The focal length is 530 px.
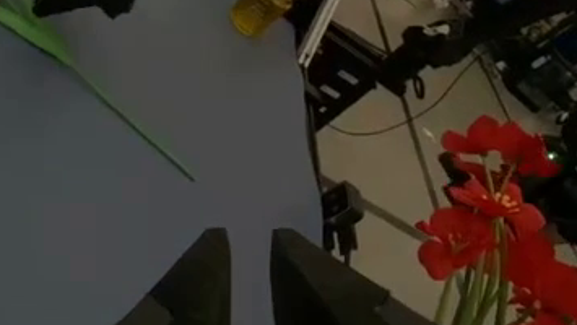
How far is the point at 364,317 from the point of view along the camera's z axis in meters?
0.07

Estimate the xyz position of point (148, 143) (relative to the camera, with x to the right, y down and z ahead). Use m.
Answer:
(-0.146, -0.020, 0.536)

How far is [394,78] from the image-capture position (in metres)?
1.09

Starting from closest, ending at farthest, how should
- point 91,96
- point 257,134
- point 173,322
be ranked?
point 173,322, point 91,96, point 257,134

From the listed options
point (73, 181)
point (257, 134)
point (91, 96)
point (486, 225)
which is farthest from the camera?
point (257, 134)

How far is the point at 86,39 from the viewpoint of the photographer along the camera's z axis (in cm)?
55.5

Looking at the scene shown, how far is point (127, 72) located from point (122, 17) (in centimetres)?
9.5

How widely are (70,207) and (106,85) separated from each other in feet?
0.54

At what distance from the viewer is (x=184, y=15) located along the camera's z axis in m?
0.72

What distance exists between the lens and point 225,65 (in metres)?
0.72

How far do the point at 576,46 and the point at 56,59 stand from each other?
18.618ft

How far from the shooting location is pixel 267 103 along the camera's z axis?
2.436ft

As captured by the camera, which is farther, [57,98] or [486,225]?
[57,98]

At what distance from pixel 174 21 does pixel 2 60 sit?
279 millimetres

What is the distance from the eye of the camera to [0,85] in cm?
44.3

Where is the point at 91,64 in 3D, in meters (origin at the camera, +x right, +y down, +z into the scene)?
(-0.211, -0.106, 0.540)

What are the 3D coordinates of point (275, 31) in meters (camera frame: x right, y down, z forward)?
(-0.024, -0.220, 0.892)

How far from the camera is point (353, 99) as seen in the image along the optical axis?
3.584 feet

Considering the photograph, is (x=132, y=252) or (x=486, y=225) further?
(x=132, y=252)

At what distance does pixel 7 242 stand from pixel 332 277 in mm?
364

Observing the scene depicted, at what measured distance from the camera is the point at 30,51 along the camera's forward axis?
489 mm

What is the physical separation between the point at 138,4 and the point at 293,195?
0.32 meters
